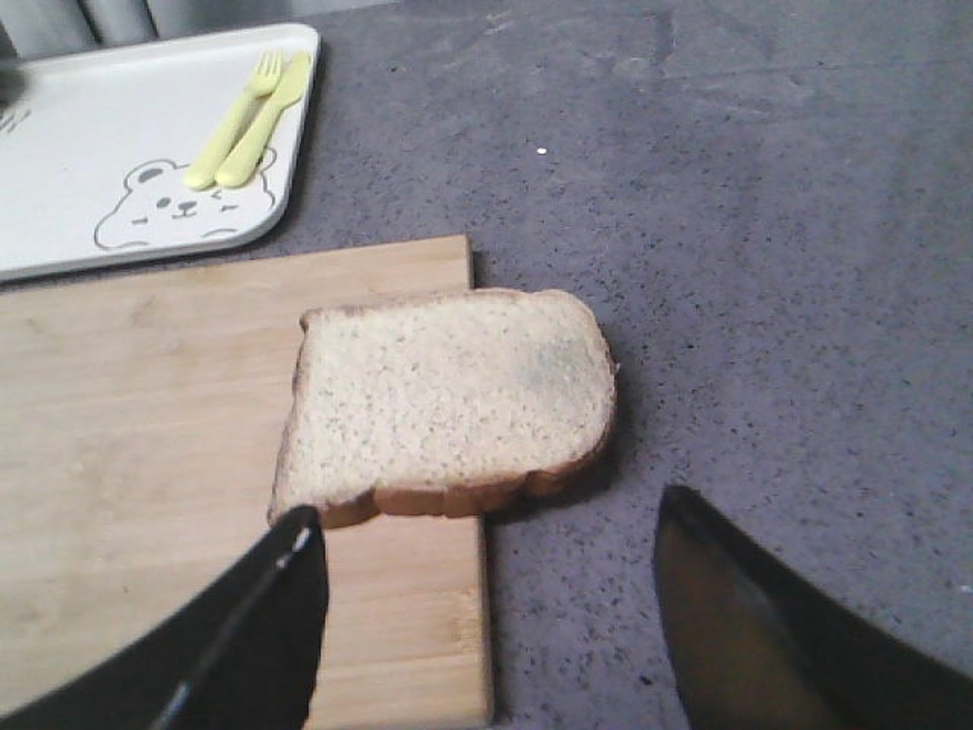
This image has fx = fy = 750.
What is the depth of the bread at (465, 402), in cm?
31.1
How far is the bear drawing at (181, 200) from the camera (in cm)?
50.5
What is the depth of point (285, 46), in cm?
60.4
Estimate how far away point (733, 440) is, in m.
0.314
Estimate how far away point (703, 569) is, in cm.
9.2
